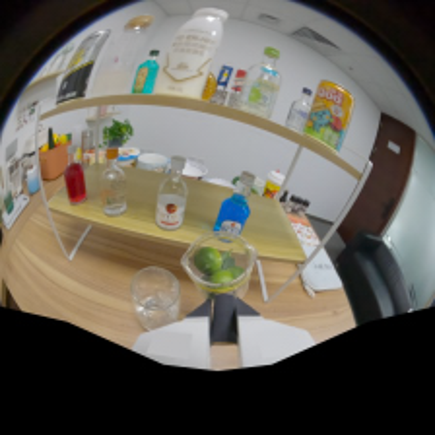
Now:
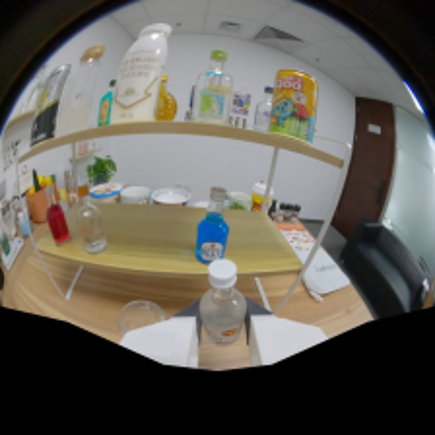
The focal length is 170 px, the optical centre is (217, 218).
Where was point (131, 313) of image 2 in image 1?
[142, 278]
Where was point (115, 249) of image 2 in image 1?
[134, 214]
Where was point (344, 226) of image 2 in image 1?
[346, 231]
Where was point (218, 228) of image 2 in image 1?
[241, 209]
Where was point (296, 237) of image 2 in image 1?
[300, 231]
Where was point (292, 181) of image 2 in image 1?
[304, 175]
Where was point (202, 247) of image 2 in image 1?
[223, 224]
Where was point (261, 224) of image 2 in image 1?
[274, 212]
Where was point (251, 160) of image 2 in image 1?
[268, 146]
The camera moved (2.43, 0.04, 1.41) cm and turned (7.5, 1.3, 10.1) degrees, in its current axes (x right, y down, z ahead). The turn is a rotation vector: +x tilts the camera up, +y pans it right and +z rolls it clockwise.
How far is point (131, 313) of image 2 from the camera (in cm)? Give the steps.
Match in image 1: (142, 278)
Lens distortion: too large to triangulate
Depth by eye ~ 17.2 cm
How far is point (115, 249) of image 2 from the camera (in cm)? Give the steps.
Match in image 1: (134, 214)
Lens distortion: too large to triangulate
Depth by eye ~ 21.6 cm
